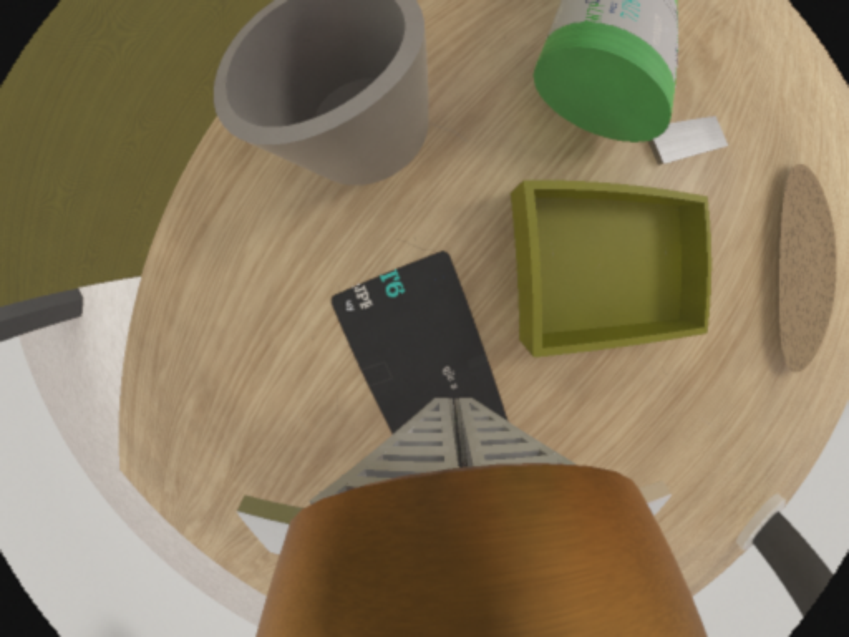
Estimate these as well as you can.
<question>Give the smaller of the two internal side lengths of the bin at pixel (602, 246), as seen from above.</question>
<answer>5.5cm</answer>
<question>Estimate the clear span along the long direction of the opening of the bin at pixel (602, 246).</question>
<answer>8.4cm</answer>
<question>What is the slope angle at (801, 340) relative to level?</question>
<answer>16 deg</answer>
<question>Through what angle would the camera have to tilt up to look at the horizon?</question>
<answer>77 deg</answer>
